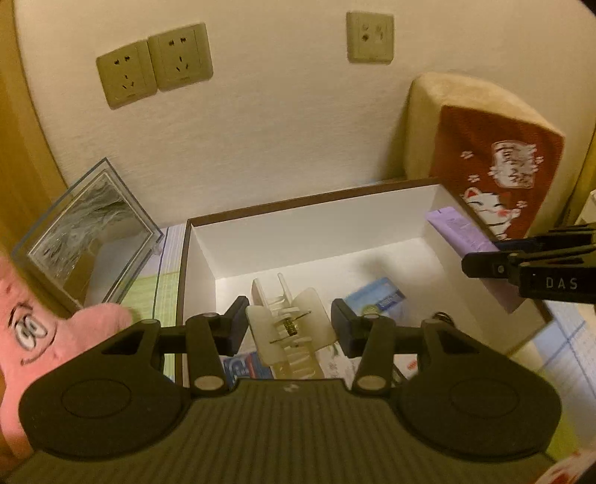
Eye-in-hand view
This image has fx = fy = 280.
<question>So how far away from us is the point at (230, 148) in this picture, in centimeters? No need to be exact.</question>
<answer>43 cm</answer>
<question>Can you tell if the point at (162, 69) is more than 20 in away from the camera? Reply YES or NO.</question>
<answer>NO</answer>
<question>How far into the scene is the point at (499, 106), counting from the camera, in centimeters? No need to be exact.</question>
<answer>27 cm</answer>
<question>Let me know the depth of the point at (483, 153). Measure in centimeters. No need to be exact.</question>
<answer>30 cm</answer>
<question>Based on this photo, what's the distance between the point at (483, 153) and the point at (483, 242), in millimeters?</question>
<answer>200 mm</answer>
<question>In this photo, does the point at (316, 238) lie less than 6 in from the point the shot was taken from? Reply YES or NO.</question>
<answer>NO</answer>
